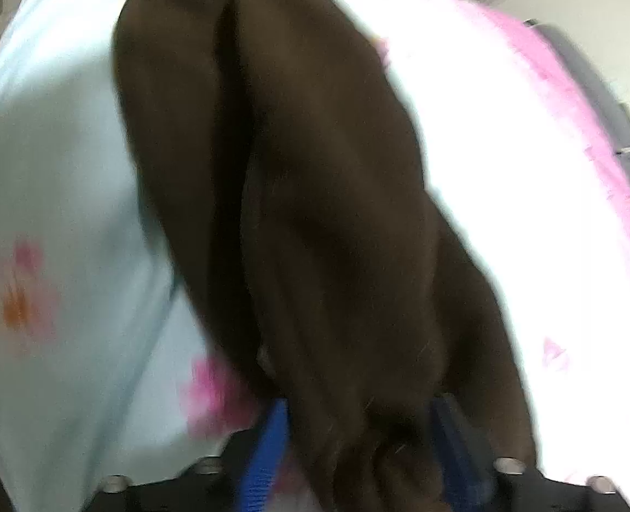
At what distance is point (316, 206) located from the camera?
0.406 feet

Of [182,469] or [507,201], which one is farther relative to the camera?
[507,201]

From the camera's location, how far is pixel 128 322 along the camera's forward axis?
0.483 feet

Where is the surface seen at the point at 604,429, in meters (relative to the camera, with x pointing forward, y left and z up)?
(0.277, -0.382, -0.216)

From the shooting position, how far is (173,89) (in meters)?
0.165

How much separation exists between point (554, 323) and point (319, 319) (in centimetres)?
30.2

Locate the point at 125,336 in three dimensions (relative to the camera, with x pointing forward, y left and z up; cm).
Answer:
(14.4, 9.5, -3.5)

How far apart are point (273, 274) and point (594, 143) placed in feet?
4.596

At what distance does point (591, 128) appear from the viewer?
95.3 centimetres

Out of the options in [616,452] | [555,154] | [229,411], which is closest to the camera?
[229,411]

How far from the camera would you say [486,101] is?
407 mm

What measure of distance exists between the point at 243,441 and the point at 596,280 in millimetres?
562

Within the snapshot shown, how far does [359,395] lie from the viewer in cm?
12.0

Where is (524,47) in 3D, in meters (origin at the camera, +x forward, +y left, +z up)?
(0.996, -0.803, 0.909)

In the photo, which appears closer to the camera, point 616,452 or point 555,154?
point 616,452

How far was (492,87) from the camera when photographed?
46.1 cm

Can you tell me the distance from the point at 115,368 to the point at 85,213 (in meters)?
0.084

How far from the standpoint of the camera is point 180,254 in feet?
0.544

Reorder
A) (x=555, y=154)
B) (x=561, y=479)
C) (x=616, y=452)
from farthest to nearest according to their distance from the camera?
(x=555, y=154), (x=616, y=452), (x=561, y=479)

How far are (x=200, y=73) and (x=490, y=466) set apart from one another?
213 mm

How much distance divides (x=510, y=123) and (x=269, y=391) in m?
0.498

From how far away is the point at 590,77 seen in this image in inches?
46.29
